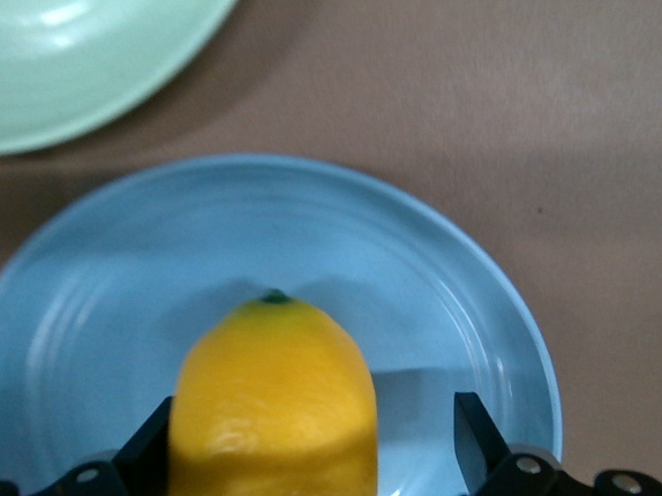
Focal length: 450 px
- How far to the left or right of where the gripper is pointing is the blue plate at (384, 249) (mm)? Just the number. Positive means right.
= 22
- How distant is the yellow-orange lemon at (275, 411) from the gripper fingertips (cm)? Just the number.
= 5.6
